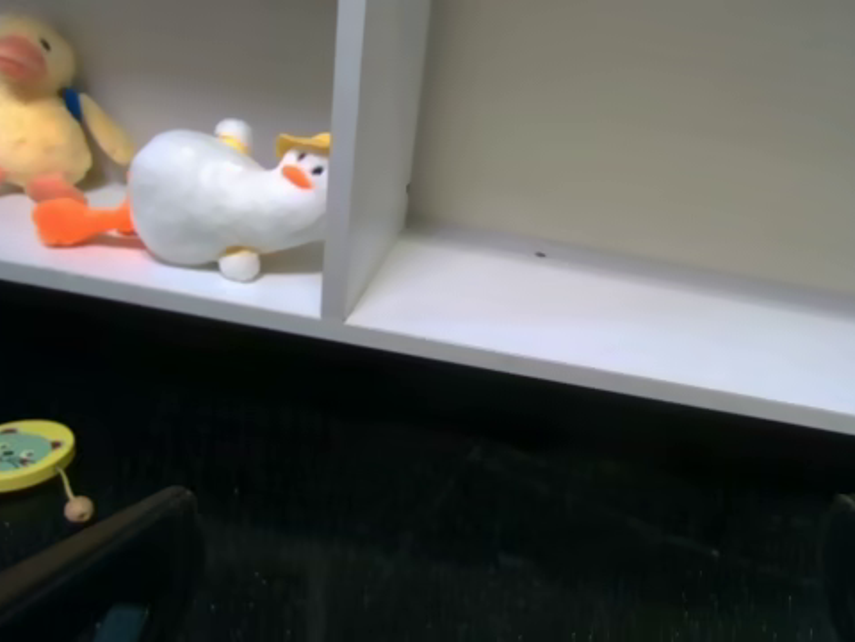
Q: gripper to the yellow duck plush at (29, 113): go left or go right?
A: left
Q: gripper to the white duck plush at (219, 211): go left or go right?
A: left
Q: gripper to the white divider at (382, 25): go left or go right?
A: left
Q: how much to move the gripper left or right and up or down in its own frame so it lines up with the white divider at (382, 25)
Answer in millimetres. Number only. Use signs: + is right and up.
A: (-52, 69)
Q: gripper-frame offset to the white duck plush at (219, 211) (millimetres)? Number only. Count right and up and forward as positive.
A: (-145, -20, 230)
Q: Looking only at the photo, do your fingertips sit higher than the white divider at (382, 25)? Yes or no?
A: No.
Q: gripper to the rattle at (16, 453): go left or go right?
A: left
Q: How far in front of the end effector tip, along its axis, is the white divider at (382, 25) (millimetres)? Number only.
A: 242
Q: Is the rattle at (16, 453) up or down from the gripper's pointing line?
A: down
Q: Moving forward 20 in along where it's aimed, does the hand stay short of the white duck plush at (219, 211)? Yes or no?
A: No.
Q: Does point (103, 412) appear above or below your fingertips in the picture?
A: Above.
